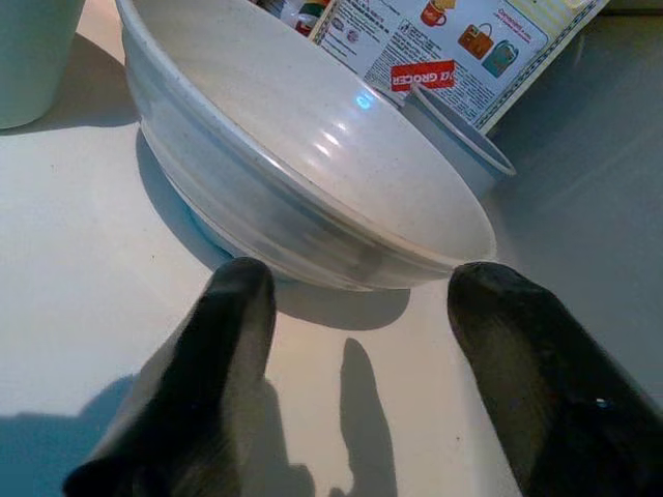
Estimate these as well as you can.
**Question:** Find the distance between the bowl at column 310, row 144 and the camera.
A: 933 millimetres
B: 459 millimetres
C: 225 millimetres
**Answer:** C

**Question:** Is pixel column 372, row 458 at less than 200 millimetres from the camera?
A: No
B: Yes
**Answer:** B

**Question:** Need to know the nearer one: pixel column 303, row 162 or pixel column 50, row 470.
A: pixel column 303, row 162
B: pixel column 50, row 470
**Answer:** B

